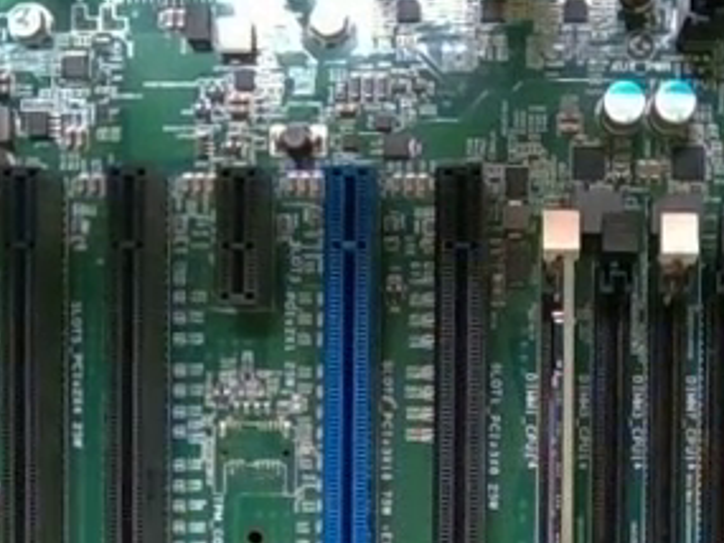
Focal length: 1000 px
Tell me how far into the scene the ram at [557, 508] sits, measured from the camera. Answer in inches.
It's roughly 7.2 inches from the lens.
Report the depth value at the spot at [222, 407]. Answer in inches.
It's roughly 7.7 inches from the lens.
What depth would a depth sensor at the camera report for the spot at [174, 123]? Answer in inches.
Maybe 8.0 inches.
What is the distance between the camera and the spot at [92, 49]? Answer in inches.
The spot at [92, 49] sits about 8.2 inches away.
Report the depth value at the spot at [26, 475]. Answer in inches.
The spot at [26, 475] sits about 7.5 inches away.
Is distance camera to the spot at [262, 135] smaller than 10 inches? Answer yes or no.
yes
How distant is the spot at [92, 49] from the ram at [557, 508]? Answer in inches.
The distance is about 5.0 inches.
